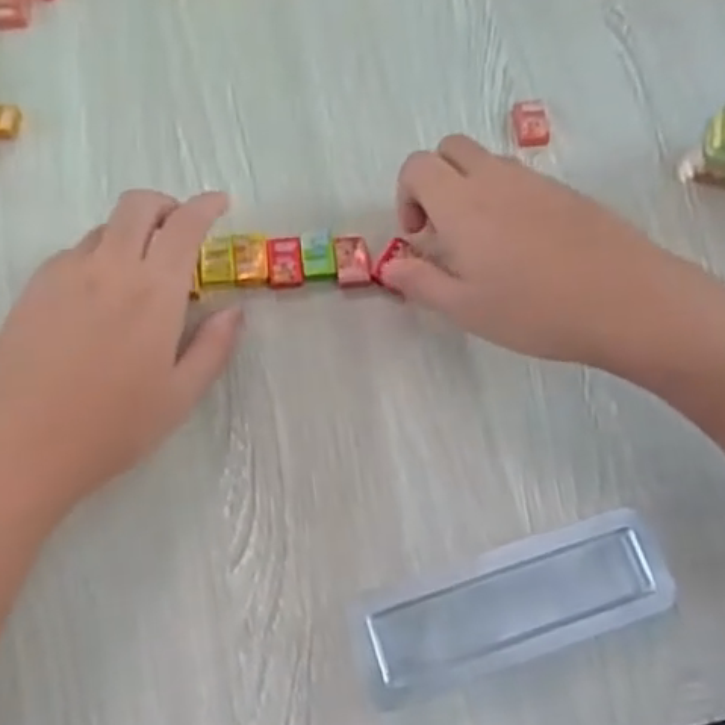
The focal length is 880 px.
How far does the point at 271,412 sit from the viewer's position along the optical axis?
0.434 meters

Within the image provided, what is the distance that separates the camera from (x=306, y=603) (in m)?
0.402

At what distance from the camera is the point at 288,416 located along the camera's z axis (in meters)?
0.433

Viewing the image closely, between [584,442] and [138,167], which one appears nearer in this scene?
[584,442]

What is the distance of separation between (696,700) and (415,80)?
35.3cm

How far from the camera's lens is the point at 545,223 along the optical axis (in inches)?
14.76

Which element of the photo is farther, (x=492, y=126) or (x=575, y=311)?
(x=492, y=126)

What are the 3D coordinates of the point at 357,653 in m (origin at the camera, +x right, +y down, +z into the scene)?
(-0.002, 0.126, 0.395)

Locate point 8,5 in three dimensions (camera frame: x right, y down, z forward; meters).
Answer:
(-0.209, -0.211, 0.511)

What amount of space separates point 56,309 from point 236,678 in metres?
0.175

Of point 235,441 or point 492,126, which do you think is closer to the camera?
point 235,441

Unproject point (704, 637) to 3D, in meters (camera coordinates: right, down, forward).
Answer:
(0.154, 0.123, 0.400)

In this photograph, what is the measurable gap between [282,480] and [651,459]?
0.177 metres

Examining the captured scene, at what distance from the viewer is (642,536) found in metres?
0.400

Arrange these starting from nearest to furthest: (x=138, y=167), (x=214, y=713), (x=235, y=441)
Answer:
(x=214, y=713) < (x=235, y=441) < (x=138, y=167)

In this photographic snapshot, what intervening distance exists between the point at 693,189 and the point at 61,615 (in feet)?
1.285

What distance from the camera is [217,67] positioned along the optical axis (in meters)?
0.504

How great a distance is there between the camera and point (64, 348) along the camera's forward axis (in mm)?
370

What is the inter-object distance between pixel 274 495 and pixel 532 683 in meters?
0.141

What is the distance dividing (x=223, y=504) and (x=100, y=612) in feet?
0.225

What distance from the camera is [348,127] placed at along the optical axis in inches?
19.41

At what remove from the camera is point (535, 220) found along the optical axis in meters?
0.378

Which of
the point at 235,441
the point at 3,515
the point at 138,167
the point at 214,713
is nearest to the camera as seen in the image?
the point at 3,515
